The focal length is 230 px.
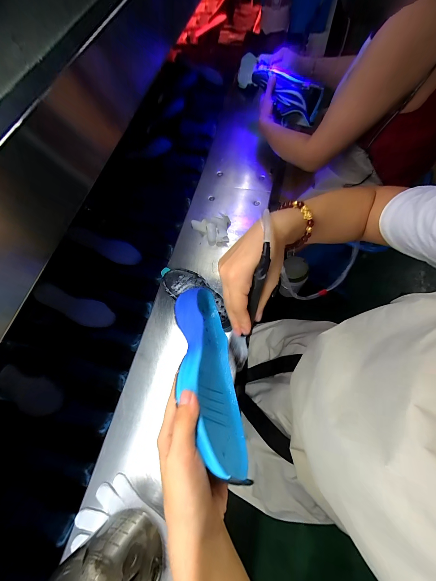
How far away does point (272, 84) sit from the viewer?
0.648 m

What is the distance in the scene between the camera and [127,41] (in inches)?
27.32

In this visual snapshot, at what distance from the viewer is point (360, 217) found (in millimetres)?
295

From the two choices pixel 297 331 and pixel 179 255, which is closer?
pixel 297 331

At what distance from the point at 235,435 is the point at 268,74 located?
88.3cm

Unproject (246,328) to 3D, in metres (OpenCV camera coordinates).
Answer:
(0.033, 0.044, 0.260)

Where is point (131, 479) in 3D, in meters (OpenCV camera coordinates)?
(-0.167, 0.365, 0.436)

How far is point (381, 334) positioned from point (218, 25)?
167.2 centimetres

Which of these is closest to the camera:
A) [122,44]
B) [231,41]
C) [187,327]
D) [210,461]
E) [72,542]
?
[210,461]

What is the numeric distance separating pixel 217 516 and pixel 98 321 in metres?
0.542

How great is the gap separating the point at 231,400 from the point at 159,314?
0.345m

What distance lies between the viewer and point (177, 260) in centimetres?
62.4

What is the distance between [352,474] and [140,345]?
46.6cm

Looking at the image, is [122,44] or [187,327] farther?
[122,44]

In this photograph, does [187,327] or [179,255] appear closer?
[187,327]

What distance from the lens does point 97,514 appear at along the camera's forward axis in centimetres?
42.1

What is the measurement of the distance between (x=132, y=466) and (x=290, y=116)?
96.5cm

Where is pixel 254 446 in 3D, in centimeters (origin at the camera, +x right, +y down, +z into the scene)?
(6.7, 28.5, 41.2)

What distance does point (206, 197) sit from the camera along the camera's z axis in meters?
0.724

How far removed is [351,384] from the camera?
233mm

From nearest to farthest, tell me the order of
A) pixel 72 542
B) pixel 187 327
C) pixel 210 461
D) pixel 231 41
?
pixel 210 461 < pixel 187 327 < pixel 72 542 < pixel 231 41

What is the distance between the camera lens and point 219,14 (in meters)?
1.185

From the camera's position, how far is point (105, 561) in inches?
11.72
